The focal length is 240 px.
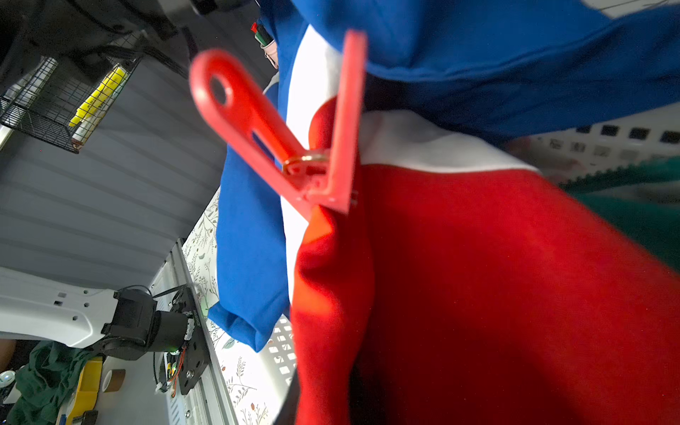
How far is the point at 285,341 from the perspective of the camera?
22.5 cm

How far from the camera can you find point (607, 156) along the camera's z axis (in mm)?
121

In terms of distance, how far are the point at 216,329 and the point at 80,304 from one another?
186 mm

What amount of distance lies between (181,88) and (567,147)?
2.324 ft

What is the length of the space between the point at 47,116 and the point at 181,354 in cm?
49.4

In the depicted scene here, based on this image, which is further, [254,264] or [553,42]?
[254,264]

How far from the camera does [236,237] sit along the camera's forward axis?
16.3cm

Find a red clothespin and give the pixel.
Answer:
[271,126]

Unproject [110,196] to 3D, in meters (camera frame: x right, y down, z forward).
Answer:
(-0.523, -0.027, 0.568)

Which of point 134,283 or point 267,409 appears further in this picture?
point 134,283

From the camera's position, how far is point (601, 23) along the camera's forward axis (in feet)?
0.219

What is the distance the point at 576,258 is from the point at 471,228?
24 millimetres

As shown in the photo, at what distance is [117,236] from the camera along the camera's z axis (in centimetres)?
60.3

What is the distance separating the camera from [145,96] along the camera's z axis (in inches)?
21.51

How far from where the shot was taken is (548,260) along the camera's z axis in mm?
64

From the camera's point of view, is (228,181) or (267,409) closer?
(228,181)

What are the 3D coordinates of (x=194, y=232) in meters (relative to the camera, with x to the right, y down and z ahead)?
(-0.365, 0.059, 0.645)

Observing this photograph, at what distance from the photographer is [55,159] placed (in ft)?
1.625
